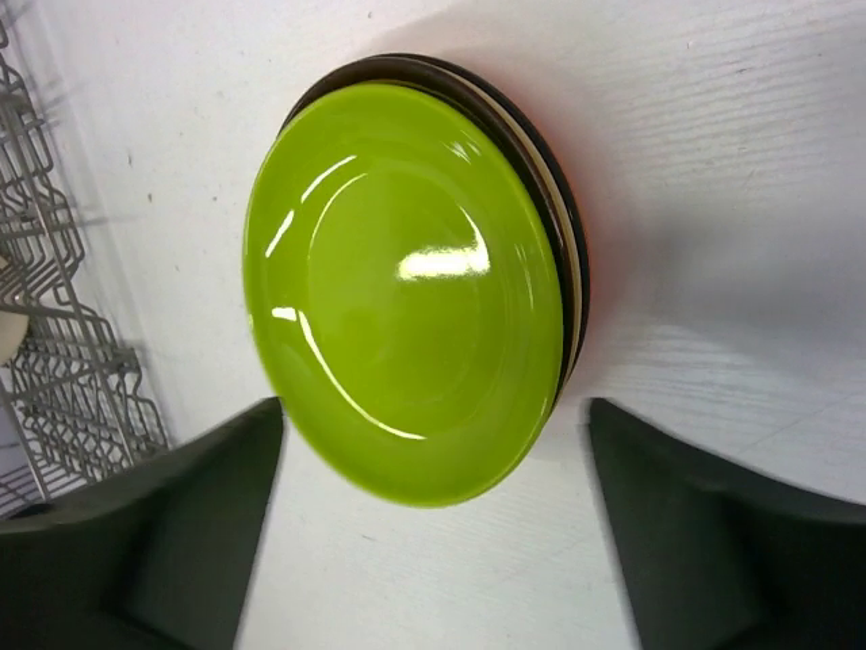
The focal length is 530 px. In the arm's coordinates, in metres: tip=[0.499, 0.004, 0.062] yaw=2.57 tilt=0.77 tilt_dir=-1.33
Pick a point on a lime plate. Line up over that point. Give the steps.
Lime plate: at (401, 285)
Spot straight below the gripper: (483, 376)
Offset right in the image ≈ -0.035 m
Offset up in the image ≈ 0.025 m
Image right, in the arm's axes = (cos(yaw), sin(yaw)) = (cos(2.57), sin(2.57)) = (-0.841, 0.541)
Image up, in the arm's axes = (-sin(yaw), cos(yaw)) = (-0.541, -0.841)
Move = offset right * image right + offset up * image up = -0.035 * (-0.841, 0.541) + 0.025 * (-0.541, -0.841) = (0.016, -0.040) m
Target = tip + move = (0.499, 0.004) + (0.016, -0.040) = (0.515, -0.036) m
Distance to move = sqrt(0.016^2 + (-0.040)^2) = 0.043 m
Lined up already (within 0.02 m)? 0.043 >= 0.02, so no
